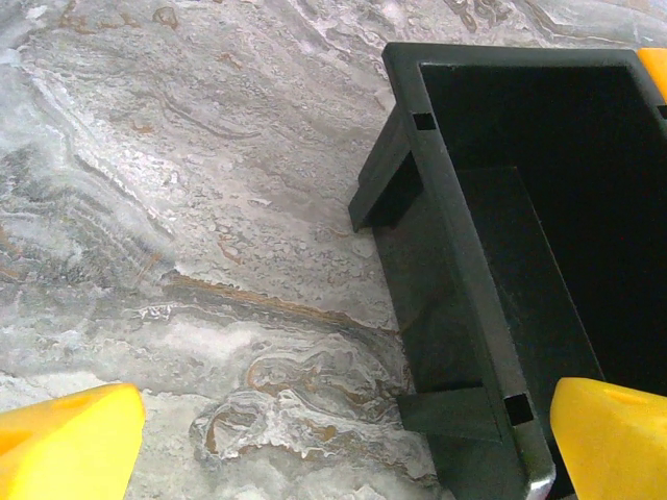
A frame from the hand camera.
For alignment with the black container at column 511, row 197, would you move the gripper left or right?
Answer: Right
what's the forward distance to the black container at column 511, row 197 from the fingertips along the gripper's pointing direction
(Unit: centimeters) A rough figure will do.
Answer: 15 centimeters
